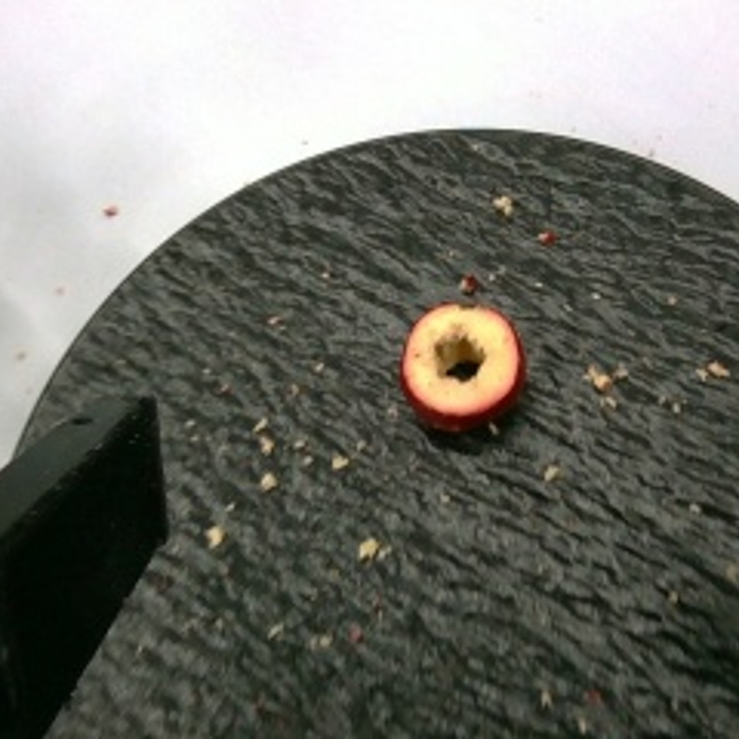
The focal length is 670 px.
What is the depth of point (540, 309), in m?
0.168
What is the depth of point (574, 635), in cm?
14.1
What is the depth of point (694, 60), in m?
0.201
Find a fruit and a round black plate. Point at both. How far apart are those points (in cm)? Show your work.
Fruit: at (463, 355), depth ≈ 15.6 cm
Round black plate: at (565, 608), depth ≈ 14.4 cm
Gap in the image plane ≈ 5.8 cm
Depth gap = 15.6 - 14.4 = 1.2 cm
Total distance = √(gap in the image plane² + depth gap²) = √(5.8² + 1.2²) = 5.9 cm
